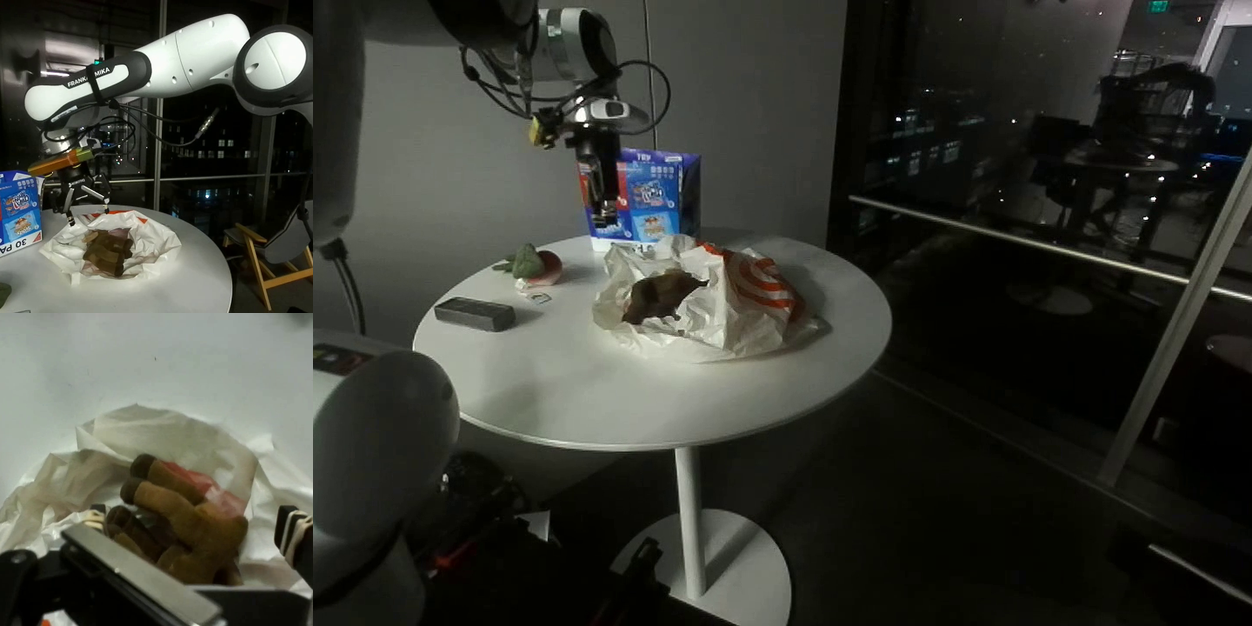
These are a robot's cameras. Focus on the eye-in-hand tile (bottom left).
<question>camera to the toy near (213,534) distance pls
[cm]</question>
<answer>27.0</answer>
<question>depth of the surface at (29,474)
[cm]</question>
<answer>34.9</answer>
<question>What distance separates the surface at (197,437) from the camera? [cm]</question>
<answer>30.3</answer>
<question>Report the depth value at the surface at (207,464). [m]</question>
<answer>0.304</answer>
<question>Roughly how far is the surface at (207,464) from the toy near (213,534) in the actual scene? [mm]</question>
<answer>68</answer>
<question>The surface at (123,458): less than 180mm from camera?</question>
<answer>no</answer>
